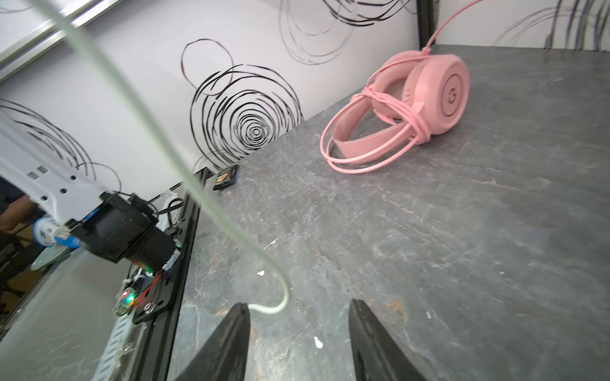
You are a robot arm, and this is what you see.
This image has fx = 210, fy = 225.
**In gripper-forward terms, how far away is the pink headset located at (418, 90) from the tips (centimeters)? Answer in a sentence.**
The gripper's remaining advance to be level with the pink headset located at (418, 90) is 24.8 cm.

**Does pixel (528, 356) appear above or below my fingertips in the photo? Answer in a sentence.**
In the photo, pixel (528, 356) is below the fingertips.

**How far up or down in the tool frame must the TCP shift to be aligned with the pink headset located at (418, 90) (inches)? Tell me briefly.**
You'd move 2.7 in up.

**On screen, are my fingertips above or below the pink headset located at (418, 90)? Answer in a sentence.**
In the photo, the fingertips are below the pink headset located at (418, 90).

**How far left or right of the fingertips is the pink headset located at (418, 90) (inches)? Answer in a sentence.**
The TCP must translate sideways to align with the pink headset located at (418, 90), by 6.5 in to the right.

